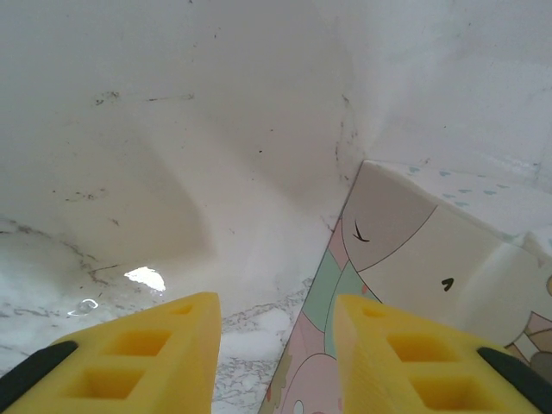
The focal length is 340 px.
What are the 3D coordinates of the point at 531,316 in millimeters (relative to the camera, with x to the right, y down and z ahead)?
(55, 24, 72)

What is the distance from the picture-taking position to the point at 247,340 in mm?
133

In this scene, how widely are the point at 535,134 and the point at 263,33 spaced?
151mm

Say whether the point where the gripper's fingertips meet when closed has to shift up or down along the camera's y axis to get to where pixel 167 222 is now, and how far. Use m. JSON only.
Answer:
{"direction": "up", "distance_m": 0.025}

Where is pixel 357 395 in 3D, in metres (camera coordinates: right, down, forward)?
(0.018, 0.040, 0.071)

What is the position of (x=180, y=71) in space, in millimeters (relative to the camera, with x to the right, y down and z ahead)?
(-21, -31, 76)

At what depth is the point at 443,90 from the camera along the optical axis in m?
0.117

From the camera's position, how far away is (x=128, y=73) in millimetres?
71

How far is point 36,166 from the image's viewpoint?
7.1cm

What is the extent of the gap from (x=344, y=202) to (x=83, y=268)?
0.084 meters

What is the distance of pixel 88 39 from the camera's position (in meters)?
0.065

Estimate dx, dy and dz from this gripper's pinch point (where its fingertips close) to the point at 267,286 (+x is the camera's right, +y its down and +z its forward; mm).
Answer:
(-4, 0, 28)

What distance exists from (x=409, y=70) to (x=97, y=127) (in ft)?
0.300

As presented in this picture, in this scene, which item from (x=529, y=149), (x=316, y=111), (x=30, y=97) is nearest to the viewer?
(x=30, y=97)

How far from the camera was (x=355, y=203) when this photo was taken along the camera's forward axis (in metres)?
0.117

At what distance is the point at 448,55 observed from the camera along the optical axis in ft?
0.362

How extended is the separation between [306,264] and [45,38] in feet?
0.329

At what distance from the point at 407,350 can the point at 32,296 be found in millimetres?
91

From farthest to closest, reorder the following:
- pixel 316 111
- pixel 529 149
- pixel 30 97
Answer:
1. pixel 529 149
2. pixel 316 111
3. pixel 30 97

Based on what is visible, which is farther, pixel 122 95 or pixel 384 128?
pixel 384 128

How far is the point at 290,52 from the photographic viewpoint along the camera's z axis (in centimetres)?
8.5

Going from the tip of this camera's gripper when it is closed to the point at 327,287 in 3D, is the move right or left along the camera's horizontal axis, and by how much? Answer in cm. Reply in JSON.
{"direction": "right", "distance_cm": 1.9}

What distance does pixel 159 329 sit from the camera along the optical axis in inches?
2.77

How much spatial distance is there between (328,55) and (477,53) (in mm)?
63

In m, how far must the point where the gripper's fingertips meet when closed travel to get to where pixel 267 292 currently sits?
0.030

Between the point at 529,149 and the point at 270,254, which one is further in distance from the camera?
the point at 529,149
